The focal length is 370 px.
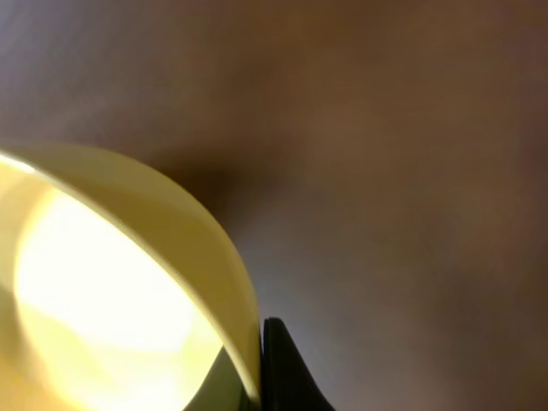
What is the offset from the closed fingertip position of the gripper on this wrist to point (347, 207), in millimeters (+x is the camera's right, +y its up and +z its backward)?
(30, 33, -40)

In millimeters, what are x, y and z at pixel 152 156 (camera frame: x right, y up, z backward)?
(-42, 17, -126)

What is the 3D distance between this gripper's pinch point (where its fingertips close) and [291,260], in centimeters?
4.9

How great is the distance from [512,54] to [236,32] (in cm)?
8.9

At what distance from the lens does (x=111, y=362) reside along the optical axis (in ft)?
0.419

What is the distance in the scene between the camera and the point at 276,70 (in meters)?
0.120

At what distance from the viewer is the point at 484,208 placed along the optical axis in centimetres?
13.9

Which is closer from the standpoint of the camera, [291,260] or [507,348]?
[291,260]

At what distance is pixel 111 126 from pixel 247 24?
56mm

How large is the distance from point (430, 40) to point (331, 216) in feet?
0.216

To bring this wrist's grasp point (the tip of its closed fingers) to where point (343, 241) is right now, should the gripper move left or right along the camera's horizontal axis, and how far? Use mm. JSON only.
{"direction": "right", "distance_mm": 30}

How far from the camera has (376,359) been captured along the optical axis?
16.0 cm

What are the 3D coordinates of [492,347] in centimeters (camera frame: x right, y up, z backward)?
(9.5, -6.2, -16.2)

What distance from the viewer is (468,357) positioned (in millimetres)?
163

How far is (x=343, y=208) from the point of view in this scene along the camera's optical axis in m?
0.136

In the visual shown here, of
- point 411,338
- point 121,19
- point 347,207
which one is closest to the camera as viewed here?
point 121,19

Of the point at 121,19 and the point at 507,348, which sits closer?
the point at 121,19

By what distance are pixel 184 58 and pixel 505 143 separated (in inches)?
4.45

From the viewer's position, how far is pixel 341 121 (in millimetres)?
125

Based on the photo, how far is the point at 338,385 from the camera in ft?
0.537

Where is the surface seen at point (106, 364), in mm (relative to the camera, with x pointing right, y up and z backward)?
(-59, -56, -128)

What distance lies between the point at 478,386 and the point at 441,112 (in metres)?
0.126

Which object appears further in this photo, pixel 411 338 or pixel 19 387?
pixel 411 338

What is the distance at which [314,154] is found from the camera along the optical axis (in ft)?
0.422

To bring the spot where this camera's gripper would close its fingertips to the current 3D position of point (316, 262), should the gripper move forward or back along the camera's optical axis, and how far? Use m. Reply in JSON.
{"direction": "forward", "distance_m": 0.047}

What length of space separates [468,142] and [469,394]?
0.386 feet

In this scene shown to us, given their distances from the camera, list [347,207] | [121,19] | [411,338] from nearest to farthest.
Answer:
[121,19], [347,207], [411,338]
